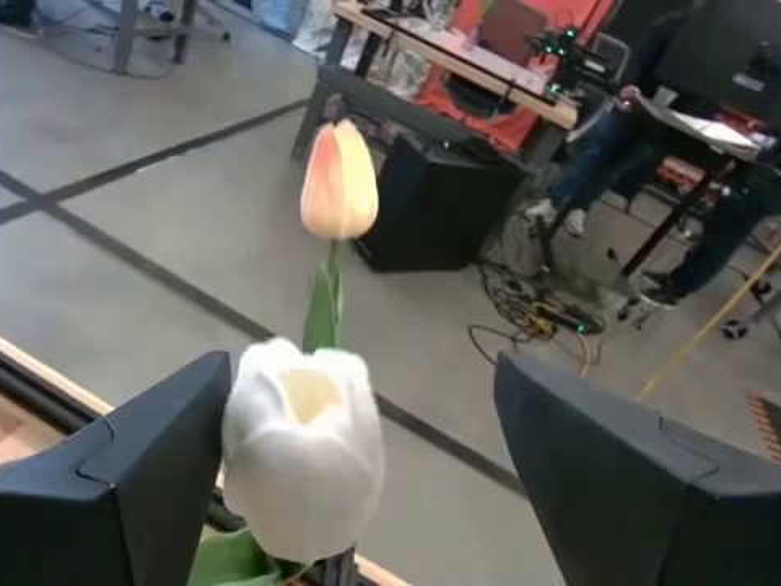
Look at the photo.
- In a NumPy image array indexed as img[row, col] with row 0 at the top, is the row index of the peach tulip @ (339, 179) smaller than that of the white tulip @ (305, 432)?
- yes
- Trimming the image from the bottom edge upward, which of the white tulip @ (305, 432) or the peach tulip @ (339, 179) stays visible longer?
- the peach tulip
